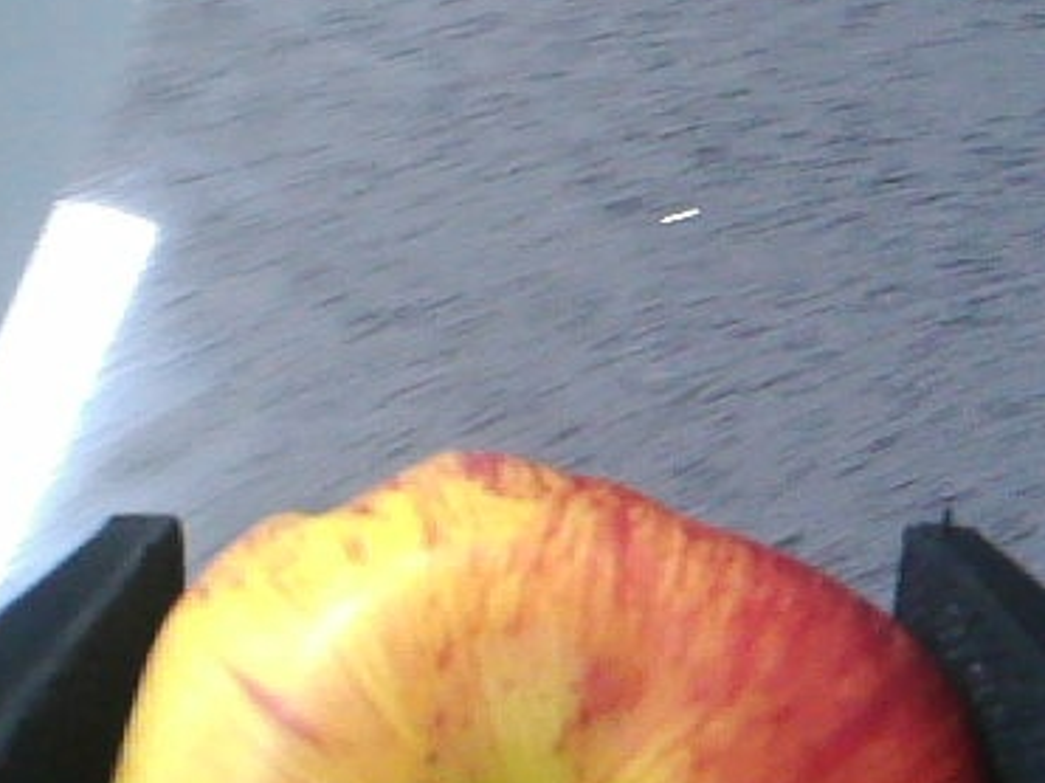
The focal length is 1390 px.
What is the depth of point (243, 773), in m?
0.083
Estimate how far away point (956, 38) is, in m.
0.287
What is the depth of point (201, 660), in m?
0.089
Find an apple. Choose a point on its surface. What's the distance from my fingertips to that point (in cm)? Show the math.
Where the fingertips would meet: pixel (553, 617), depth ≈ 12.0 cm
Apple: pixel (491, 728), depth ≈ 8.6 cm
Forward = object depth - fingertip depth = 8.6 - 12.0 = -3.4 cm
Right of the fingertips ≈ -0.4 cm
Down from the fingertips ≈ -0.2 cm
Distance = √(forward² + right² + down²) = √((-3.4)² + (-0.4)² + (-0.2)²) = 3.4 cm
